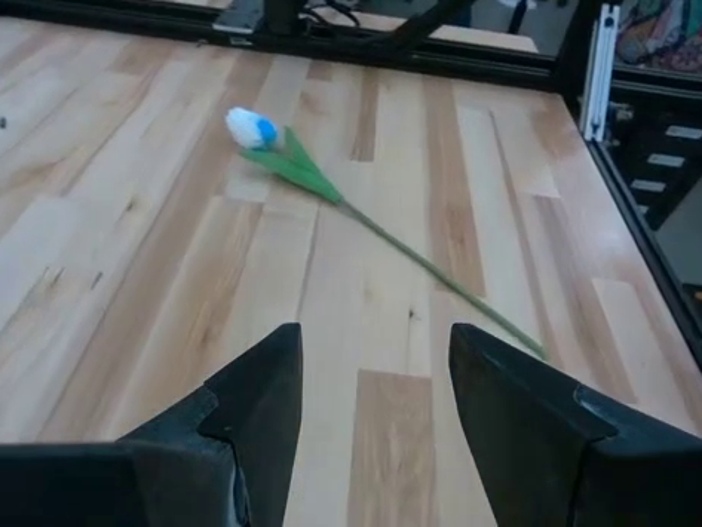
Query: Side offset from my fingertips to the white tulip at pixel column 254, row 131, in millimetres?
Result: Roughly 83 millimetres to the left.
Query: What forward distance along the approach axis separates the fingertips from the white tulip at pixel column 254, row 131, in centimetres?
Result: 35.6 centimetres from the fingertips.
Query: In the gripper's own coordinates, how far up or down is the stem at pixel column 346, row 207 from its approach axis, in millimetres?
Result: Move the gripper 38 millimetres down.
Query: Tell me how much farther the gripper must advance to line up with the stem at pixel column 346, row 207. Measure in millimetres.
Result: The stem at pixel column 346, row 207: 303 millimetres.
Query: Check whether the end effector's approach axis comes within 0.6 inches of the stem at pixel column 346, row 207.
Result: No.
